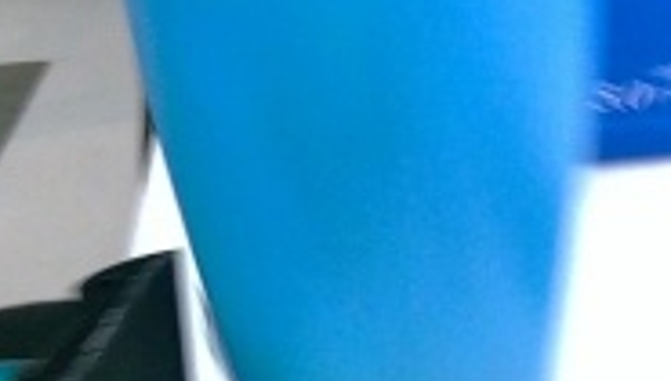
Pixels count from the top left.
Could you check which is nearer to the camera, the surface at [389, 219] or the surface at [59, 136]?
surface at [389, 219]
the depth at the bottle at pixel [375, 179] (centimetres)? Leave out the unit.
7.4
If you stretched a string from the bottle at pixel [375, 179] straight to the surface at [9, 63], how long would it be (centimetres)? Leave out the unit.
215.7
which one closer to camera, the surface at [9, 63] or the surface at [70, 266]?
surface at [70, 266]
How far is the surface at [651, 150] away from the surface at [389, 219] (centimetres)? Leave out the unit.
21.7
